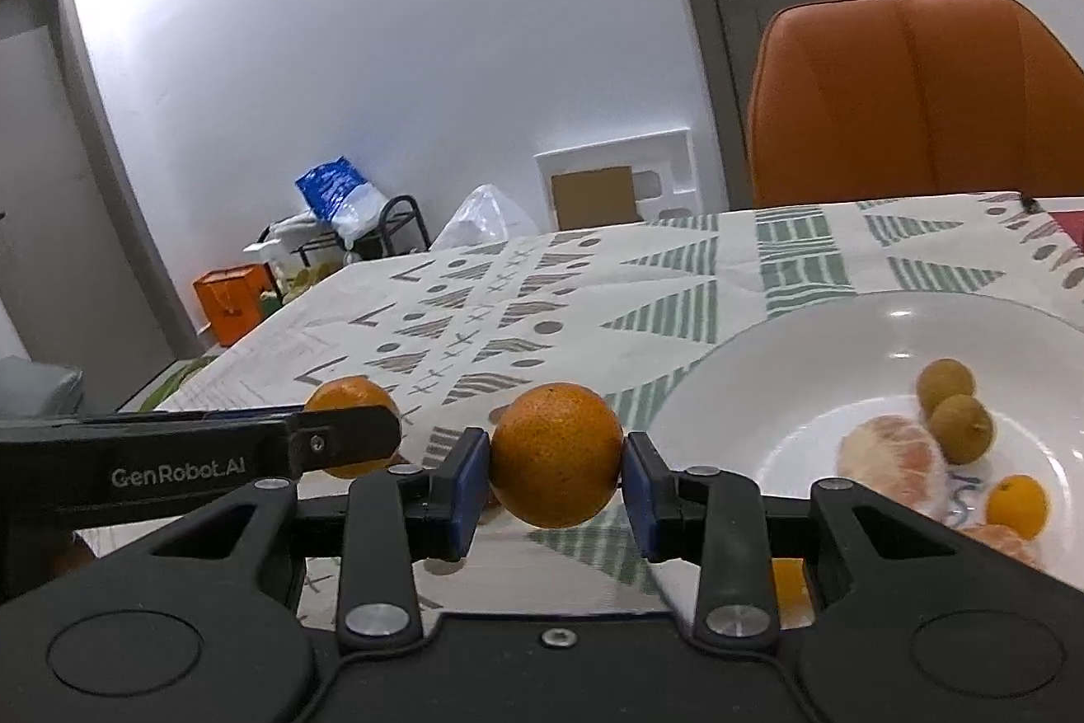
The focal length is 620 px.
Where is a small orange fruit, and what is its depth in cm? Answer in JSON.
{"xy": [557, 441], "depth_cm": 13.1}
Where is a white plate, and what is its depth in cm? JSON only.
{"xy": [768, 407], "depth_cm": 25.4}
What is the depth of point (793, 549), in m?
0.09
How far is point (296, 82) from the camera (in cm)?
197.6
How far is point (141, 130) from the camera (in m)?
2.28
